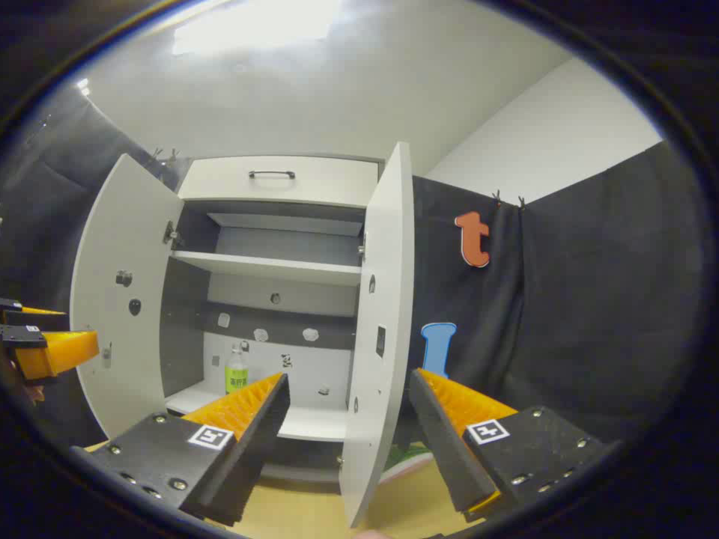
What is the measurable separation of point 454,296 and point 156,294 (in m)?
0.984

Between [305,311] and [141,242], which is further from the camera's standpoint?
[305,311]

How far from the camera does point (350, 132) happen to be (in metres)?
1.852

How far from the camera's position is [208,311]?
665 mm

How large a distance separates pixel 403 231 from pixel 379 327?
13.7 centimetres

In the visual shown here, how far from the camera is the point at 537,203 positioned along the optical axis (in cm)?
94.8

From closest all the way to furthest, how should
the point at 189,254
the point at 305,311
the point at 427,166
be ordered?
1. the point at 189,254
2. the point at 305,311
3. the point at 427,166

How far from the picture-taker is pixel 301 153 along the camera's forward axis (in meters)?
0.534

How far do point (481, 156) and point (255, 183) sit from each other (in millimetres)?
1813

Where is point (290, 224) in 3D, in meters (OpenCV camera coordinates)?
(-0.198, -0.147, 0.659)

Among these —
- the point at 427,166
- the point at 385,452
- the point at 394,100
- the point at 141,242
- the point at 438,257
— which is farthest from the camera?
the point at 427,166

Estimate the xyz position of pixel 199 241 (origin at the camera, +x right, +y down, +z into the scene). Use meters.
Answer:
(-0.455, -0.095, 0.571)

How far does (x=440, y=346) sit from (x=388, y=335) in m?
0.734

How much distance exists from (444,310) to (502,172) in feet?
3.966

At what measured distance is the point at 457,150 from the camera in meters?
1.913

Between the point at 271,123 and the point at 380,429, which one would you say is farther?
the point at 271,123

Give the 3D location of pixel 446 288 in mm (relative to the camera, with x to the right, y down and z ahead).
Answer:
(349, 85, 910)

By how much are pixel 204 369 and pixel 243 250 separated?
0.491 m

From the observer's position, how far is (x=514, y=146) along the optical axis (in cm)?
119.4

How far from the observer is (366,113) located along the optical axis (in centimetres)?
161.0

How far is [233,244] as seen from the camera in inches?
27.71

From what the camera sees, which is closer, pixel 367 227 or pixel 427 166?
pixel 367 227

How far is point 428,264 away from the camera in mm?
906
